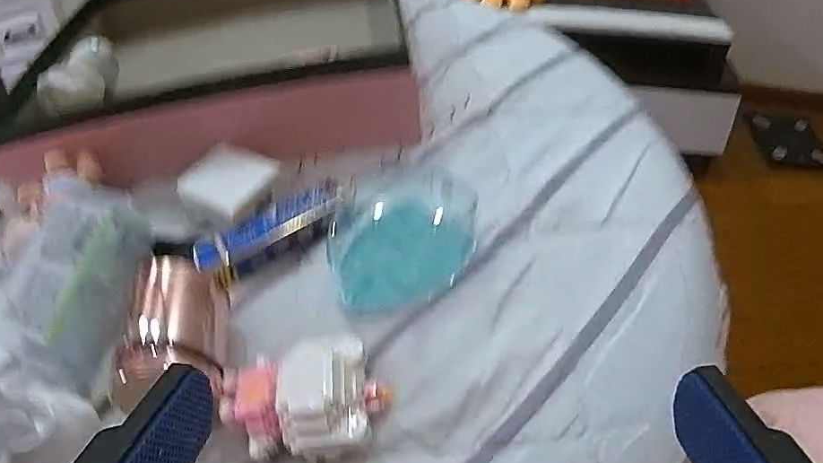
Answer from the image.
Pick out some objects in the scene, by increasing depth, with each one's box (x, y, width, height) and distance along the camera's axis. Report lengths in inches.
pink and white toy: [220, 336, 171, 127], 6.8 in
rose gold metallic cup: [111, 256, 119, 157], 7.4 in
clear plastic bag: [8, 173, 144, 230], 7.7 in
clear teal plastic bowl: [327, 170, 151, 145], 10.0 in
white box: [177, 144, 105, 82], 10.4 in

